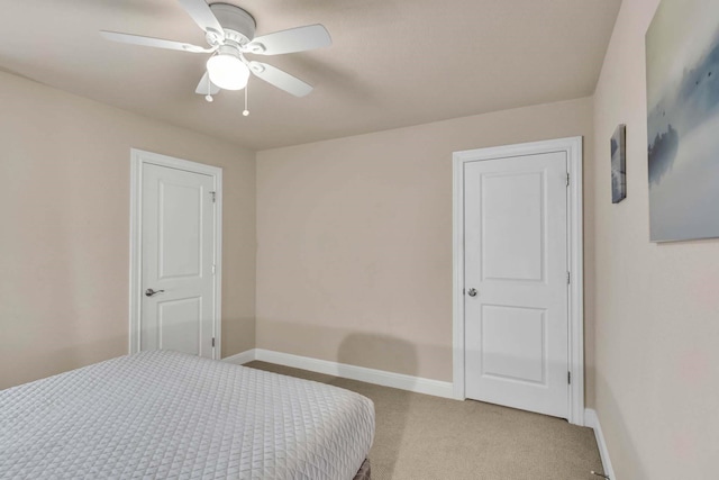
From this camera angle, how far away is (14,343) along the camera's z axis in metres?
2.25

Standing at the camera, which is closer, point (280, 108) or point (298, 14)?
point (298, 14)

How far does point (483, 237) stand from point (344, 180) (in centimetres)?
146

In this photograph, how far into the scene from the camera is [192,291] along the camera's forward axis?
132 inches

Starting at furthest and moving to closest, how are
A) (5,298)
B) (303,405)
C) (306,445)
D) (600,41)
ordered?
(5,298) > (600,41) > (303,405) > (306,445)

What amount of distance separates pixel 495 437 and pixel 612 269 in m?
1.37

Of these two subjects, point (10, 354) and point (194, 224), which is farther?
point (194, 224)

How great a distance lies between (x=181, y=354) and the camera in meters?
2.12

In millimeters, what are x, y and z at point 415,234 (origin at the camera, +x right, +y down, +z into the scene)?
(504, -51, 3158)

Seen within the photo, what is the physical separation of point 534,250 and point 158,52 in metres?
2.82

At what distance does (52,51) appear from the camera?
6.37 feet

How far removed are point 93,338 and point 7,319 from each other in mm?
530

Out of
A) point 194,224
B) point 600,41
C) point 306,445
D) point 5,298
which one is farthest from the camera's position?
point 194,224

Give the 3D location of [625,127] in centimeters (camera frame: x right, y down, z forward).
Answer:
(114, -48, 150)

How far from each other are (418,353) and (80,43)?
3160 millimetres

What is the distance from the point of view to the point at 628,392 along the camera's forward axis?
149 cm

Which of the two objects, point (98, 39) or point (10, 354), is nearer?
point (98, 39)

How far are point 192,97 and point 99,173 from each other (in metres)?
0.96

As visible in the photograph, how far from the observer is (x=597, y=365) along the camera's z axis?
2408mm

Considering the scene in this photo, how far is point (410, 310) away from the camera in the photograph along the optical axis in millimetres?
3172

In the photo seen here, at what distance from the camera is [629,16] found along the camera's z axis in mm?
1420

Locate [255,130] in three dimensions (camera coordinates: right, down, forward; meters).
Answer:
(-0.99, -1.04, 3.31)

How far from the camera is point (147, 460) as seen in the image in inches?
43.6
